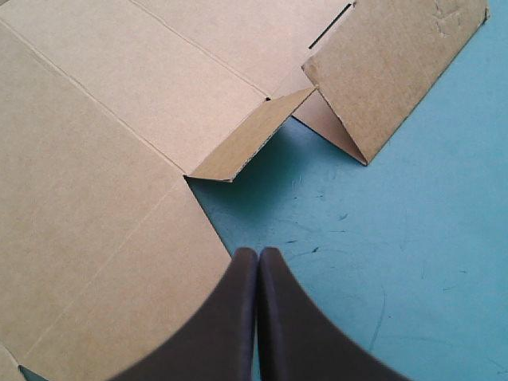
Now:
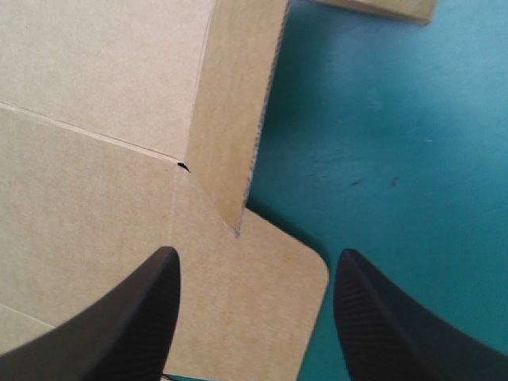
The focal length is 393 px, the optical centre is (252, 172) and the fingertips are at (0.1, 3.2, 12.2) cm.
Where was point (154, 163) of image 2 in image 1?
[166, 169]
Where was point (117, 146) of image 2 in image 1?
[149, 149]
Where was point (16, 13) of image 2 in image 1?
[139, 59]
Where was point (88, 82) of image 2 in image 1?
[157, 108]
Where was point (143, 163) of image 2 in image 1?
[159, 165]
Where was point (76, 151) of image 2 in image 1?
[117, 141]
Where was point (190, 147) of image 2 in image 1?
[201, 165]
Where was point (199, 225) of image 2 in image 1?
[168, 224]
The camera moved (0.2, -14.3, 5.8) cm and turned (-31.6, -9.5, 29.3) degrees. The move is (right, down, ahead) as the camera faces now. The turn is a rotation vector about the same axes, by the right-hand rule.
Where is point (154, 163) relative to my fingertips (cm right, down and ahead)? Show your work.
In image 1: (166, 169)
Lens distortion: small
Without the rotation = (166, 169) rotated by (31.6, 9.5, -29.3) degrees = (175, -26)
Disparity in y = -26 − 163 = -189 px
Pixels from centre = -26 − 172 = -198 px
Depth = (focal length × move down − pixels from centre × move ahead) / disparity = (393 × (-14.3) − (-198) × 5.8) / (-189) = (-5619.9 − (-1148.4)) / (-189) = -4471.5 / (-189) = 23.7 cm
Right of the camera = (x − centre x) × depth / focal length = (154 − 252) × 23.7 / 393 = -5.9 cm
Down from the camera = (y − centre y) × depth / focal length = (163 − 172) × 23.7 / 393 = -0.5 cm
Offset = (right, down, depth) − fingertips = (-5.9, -0.5, 23.7) − (0.1, 3.2, 12.2) = (-6.0, -3.7, 11.5) cm
Is that point where the fingertips would close? no
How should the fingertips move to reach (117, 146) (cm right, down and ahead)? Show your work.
In image 1: (149, 149)
Lens distortion: small
Without the rotation = (149, 149) rotated by (31.6, 9.5, -29.3) degrees = (146, -36)
Disparity in y = -36 − 146 = -182 px
Pixels from centre = -36 − 172 = -208 px
Depth = (focal length × move down − pixels from centre × move ahead) / disparity = (393 × (-14.3) − (-208) × 5.8) / (-182) = (-5619.9 − (-1206.4)) / (-182) = -4413.5 / (-182) = 24.2 cm
Right of the camera = (x − centre x) × depth / focal length = (117 − 252) × 24.2 / 393 = -8.3 cm
Down from the camera = (y − centre y) × depth / focal length = (146 − 172) × 24.2 / 393 = -1.6 cm
Offset = (right, down, depth) − fingertips = (-8.3, -1.6, 24.2) − (0.1, 3.2, 12.2) = (-8.4, -4.8, 12.0) cm
Is that point where the fingertips would close? no
